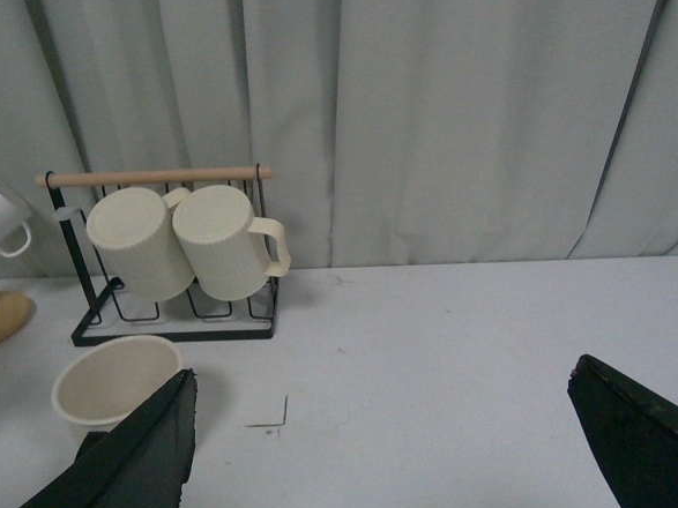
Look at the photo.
Q: Give me the range from the camera to the spot at column 339, row 387.
A: approx. 0.451m
Q: Please report the distance between the lens and the spot at column 616, row 81.
A: approx. 0.503m
Q: Compute the depth of the spot at column 416, row 82 in camera coordinates.
A: approx. 0.503m
Q: Would you say the spot at column 604, row 253 lies more than 0.5m from where the camera is?
A: yes
